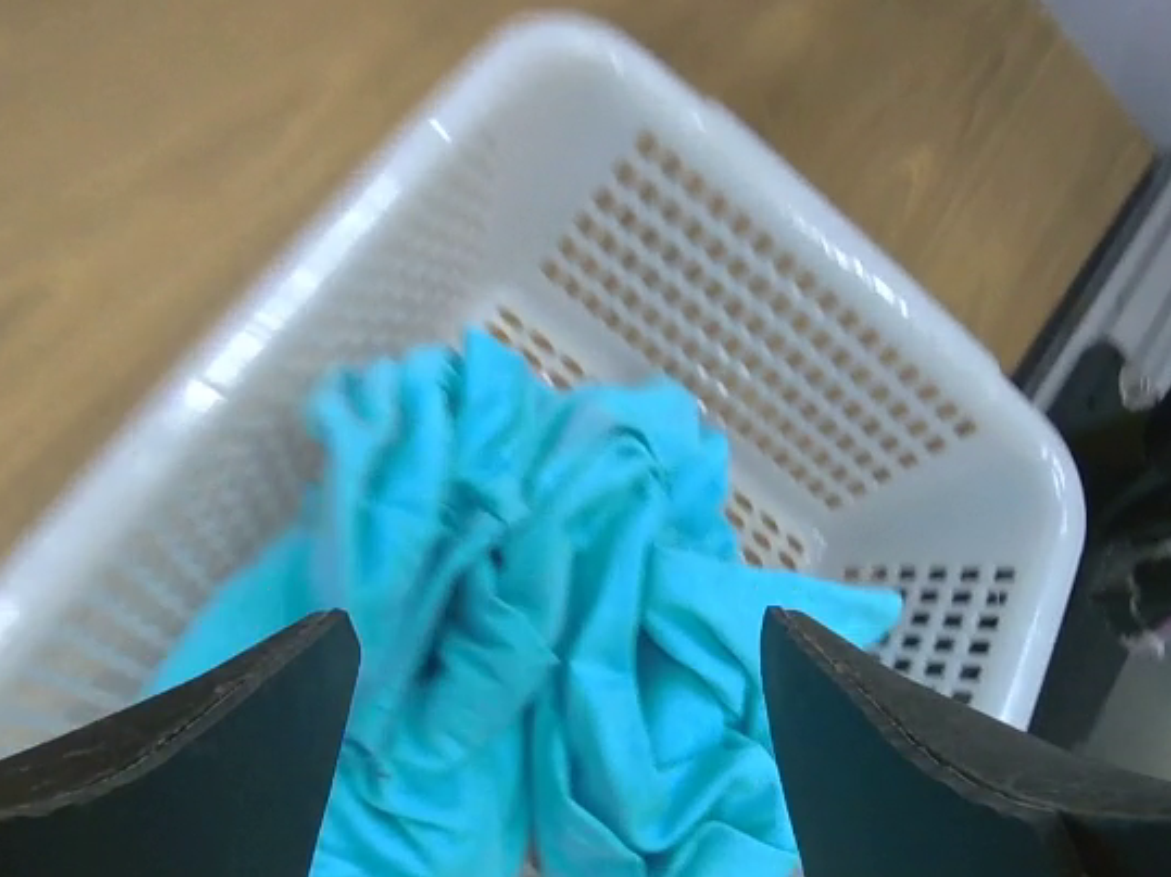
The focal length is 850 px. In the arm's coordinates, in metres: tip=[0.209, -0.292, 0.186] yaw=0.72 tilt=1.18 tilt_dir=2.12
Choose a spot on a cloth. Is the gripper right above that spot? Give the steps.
Cloth: at (524, 543)
Where the gripper would land: (422, 681)
Error right in the picture ~ 0.025 m
Error up in the picture ~ 0.041 m
Picture right, in the arm's axes = (cos(yaw), sin(yaw)) = (cos(0.72), sin(0.72)) = (0.752, 0.659)
Picture up, in the arm's axes = (-sin(yaw), cos(yaw)) = (-0.659, 0.752)
Move = error right * picture right + error up * picture up = 0.025 * (0.752, 0.659) + 0.041 * (-0.659, 0.752) = (-0.008, 0.047) m
Target = tip + move = (0.209, -0.292) + (-0.008, 0.047) = (0.201, -0.245) m
Distance to move = sqrt((-0.008)**2 + 0.047**2) = 0.048 m
Lined up (within 0.02 m)? 0.048 >= 0.02, so no
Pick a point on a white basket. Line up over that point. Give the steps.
White basket: at (572, 205)
Where the gripper would land: (422, 681)
Error right in the picture ~ 0.045 m
Error up in the picture ~ 0.172 m
Picture right, in the arm's axes = (cos(yaw), sin(yaw)) = (cos(0.72), sin(0.72)) = (0.752, 0.659)
Picture up, in the arm's axes = (-sin(yaw), cos(yaw)) = (-0.659, 0.752)
Move = error right * picture right + error up * picture up = 0.045 * (0.752, 0.659) + 0.172 * (-0.659, 0.752) = (-0.080, 0.159) m
Target = tip + move = (0.209, -0.292) + (-0.080, 0.159) = (0.129, -0.133) m
Distance to move = sqrt((-0.080)**2 + 0.159**2) = 0.178 m
Lined up already (within 0.02 m)? 0.178 >= 0.02, so no
